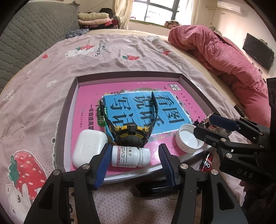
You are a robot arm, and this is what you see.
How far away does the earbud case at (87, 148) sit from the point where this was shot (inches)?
4.8 inches
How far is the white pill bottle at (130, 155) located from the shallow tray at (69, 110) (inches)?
5.4 inches
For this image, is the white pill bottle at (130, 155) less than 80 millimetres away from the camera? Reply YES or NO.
NO
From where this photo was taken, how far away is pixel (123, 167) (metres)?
0.130 metres
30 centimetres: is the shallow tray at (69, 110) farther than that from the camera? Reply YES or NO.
NO
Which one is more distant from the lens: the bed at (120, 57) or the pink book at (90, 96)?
the bed
